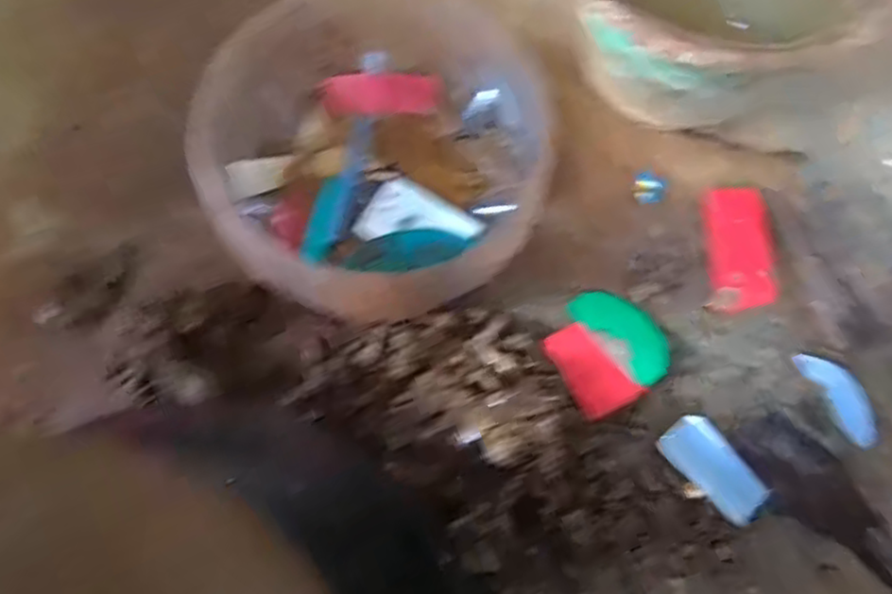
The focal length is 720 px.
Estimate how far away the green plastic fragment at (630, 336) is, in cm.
56.5
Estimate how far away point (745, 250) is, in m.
0.596
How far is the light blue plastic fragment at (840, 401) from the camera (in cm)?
55.0
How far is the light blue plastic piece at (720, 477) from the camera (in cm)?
52.0
